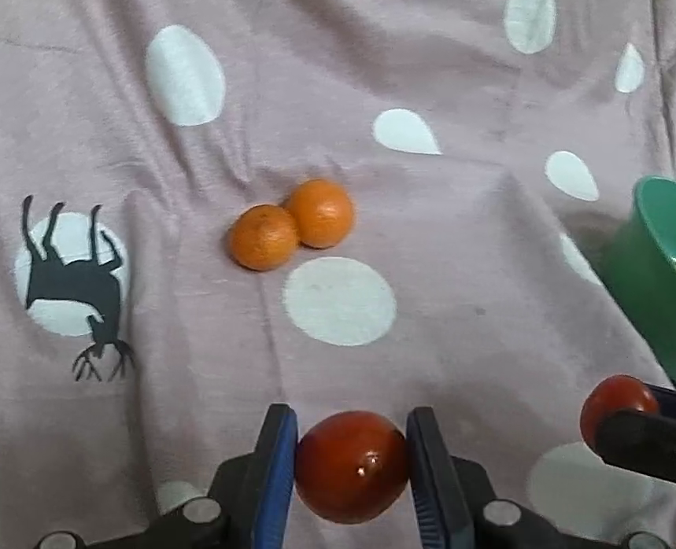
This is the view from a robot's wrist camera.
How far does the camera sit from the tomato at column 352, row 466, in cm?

10.4cm from the camera.

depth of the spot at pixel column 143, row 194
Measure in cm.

Close to 26.8cm.

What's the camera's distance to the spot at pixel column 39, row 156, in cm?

Around 23.3cm.

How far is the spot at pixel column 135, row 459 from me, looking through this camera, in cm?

It's 19.8cm away.

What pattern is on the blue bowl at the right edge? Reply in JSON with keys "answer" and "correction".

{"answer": null, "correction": "the container at the right edge is green, not blue, and looks plain"}

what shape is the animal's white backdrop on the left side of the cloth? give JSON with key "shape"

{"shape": "roughly round"}

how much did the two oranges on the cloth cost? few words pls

Can't tell from a photo

